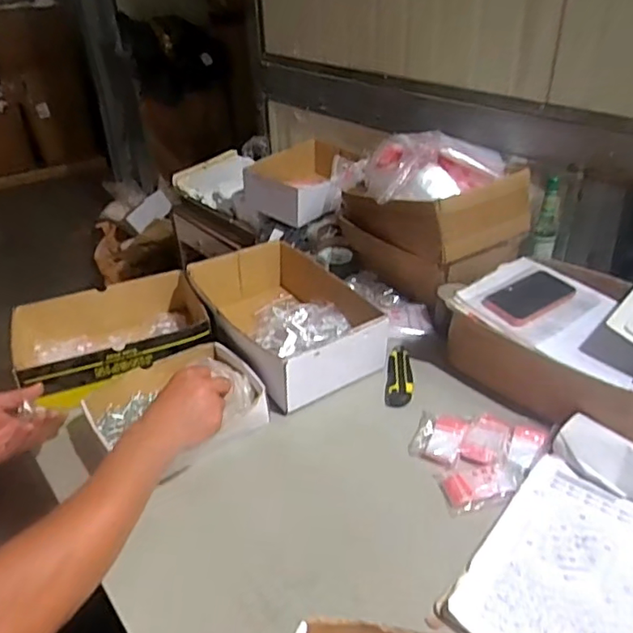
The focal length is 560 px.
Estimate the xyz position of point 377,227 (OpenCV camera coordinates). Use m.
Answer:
(0.127, -0.185, 1.165)

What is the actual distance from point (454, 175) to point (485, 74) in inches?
9.54

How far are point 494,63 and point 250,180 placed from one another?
1.986 ft

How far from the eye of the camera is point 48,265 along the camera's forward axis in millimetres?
2624

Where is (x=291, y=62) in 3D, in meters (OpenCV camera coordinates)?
(-0.071, -0.706, 1.556)

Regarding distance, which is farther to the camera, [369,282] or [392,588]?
[369,282]

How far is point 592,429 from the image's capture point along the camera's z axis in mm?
759

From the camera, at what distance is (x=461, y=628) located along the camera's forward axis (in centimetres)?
57.7

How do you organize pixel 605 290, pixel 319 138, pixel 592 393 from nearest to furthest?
pixel 592 393 → pixel 605 290 → pixel 319 138

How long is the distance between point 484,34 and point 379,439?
861 mm

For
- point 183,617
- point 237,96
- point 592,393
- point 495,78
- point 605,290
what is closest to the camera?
point 183,617

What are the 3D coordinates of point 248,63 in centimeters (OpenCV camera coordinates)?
(-30.2, -111.5, 246.6)

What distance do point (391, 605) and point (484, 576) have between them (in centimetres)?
11.1

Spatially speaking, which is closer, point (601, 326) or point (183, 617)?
point (183, 617)

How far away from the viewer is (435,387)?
0.905 metres

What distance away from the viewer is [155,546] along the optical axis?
64.1 cm

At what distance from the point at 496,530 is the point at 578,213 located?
708mm

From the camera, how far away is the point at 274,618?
2.028 ft

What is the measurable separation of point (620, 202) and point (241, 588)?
94.9 centimetres

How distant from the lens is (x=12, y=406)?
29.51 inches

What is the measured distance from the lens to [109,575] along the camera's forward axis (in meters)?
0.609

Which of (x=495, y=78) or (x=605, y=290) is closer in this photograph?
(x=605, y=290)

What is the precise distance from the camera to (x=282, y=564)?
0.659 metres
